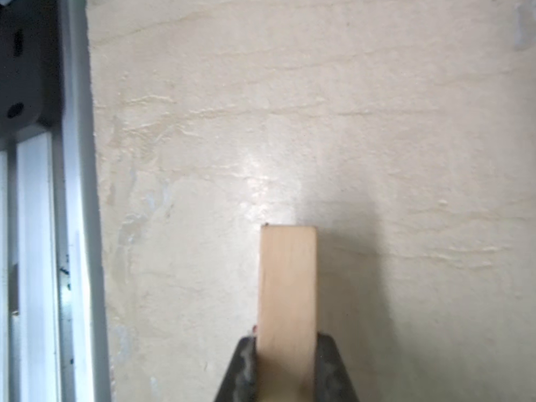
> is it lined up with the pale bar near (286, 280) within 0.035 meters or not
yes
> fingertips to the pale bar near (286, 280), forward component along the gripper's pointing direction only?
0.006 meters more.
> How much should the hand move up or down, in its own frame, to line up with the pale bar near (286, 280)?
It's 0.021 meters up.
